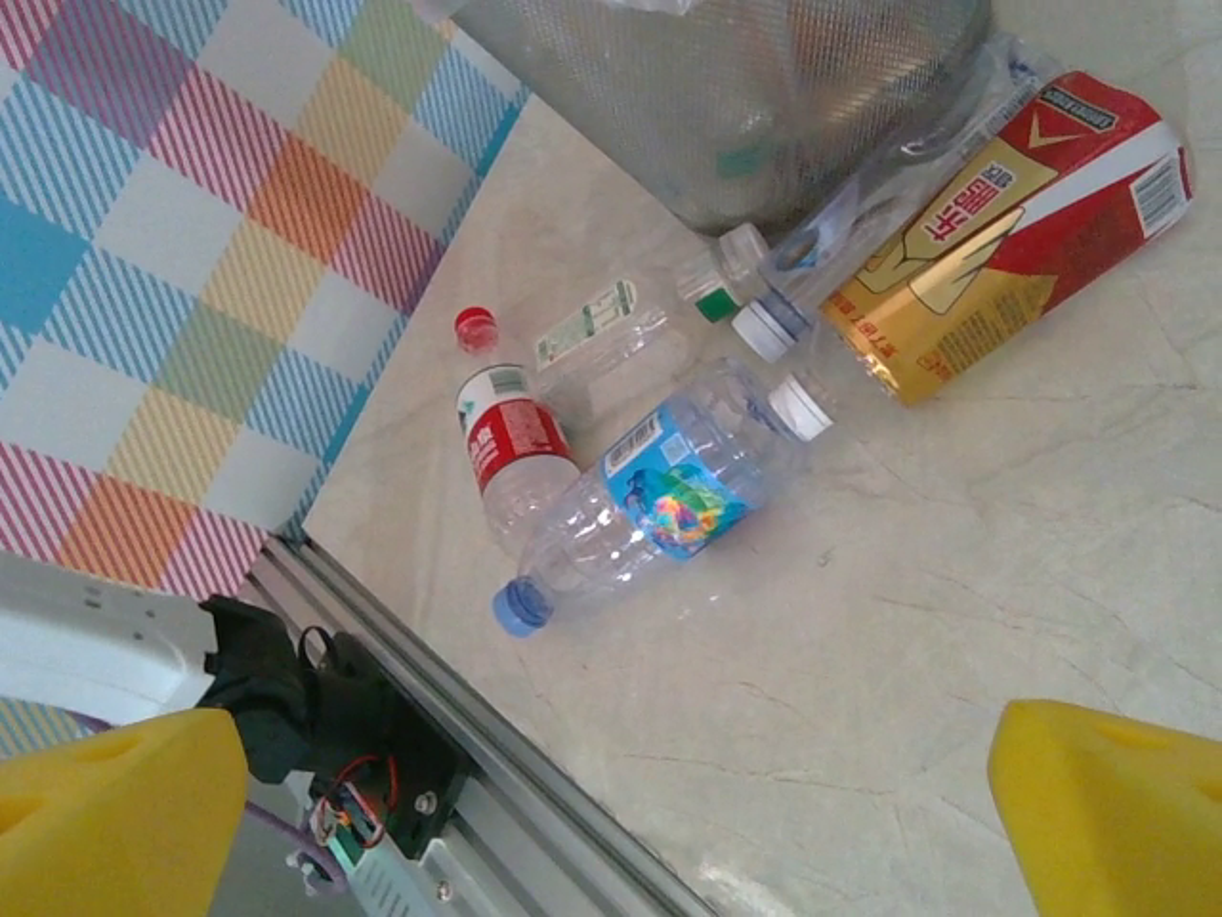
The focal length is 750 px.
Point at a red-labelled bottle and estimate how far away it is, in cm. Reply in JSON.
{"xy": [512, 440], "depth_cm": 45.6}
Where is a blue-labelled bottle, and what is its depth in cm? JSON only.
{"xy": [667, 486], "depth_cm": 35.3}
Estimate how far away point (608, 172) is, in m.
0.61
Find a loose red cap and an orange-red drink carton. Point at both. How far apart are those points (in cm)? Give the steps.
Loose red cap: at (476, 329), depth ≈ 56.9 cm
Orange-red drink carton: at (1003, 230), depth ≈ 29.4 cm
Offset in the image plane ≈ 25.4 cm
Depth offset = 56.9 − 29.4 = 27.5 cm
Total distance = √(offset in the image plane² + depth offset²) = √(25.4² + 27.5²) = 37.4 cm
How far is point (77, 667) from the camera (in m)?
0.36
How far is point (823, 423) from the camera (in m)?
0.35
